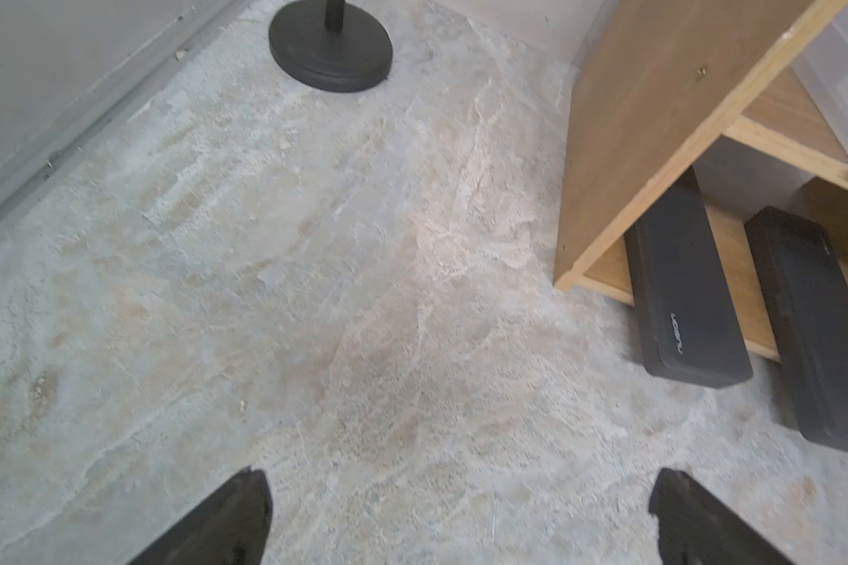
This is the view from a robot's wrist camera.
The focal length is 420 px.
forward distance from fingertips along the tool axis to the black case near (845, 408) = 0.151 meters
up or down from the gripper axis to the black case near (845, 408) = down
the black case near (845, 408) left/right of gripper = right
